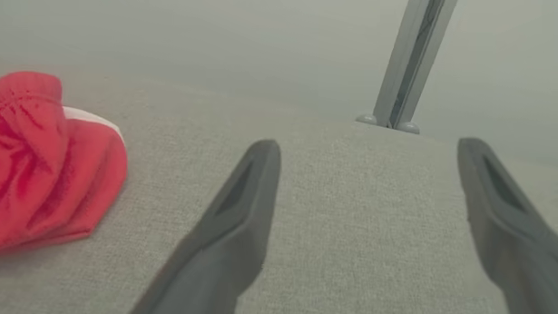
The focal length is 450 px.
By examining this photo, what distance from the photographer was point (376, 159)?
377 millimetres

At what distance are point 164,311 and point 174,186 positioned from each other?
9.35 inches

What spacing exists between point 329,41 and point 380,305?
0.48m

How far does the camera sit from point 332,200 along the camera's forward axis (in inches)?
12.44

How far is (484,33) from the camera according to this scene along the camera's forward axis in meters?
0.62

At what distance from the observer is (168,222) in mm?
278

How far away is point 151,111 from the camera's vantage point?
1.258 feet

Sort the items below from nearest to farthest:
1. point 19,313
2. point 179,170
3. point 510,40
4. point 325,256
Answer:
point 19,313, point 325,256, point 179,170, point 510,40

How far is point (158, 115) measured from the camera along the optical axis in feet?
1.25

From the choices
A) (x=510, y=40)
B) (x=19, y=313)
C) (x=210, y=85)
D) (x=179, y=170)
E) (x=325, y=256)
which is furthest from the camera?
(x=210, y=85)

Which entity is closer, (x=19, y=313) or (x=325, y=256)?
(x=19, y=313)

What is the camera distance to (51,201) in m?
0.25

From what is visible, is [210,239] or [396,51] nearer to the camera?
[210,239]

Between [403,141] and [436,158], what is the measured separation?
3.8 cm

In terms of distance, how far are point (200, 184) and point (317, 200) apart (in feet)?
0.25

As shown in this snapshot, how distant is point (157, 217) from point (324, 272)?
9.9cm

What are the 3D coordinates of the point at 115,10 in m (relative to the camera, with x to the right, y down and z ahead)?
(-0.231, -0.210, 0.675)

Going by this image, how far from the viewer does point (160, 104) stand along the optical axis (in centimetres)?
39.9

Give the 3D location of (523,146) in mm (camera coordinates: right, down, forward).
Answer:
(413, -12, 714)

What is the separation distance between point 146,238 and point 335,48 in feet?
1.54

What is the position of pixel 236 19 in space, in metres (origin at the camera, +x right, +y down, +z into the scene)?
(-0.063, -0.198, 0.659)

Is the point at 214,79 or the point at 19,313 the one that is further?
the point at 214,79

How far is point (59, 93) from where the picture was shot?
28.6 centimetres
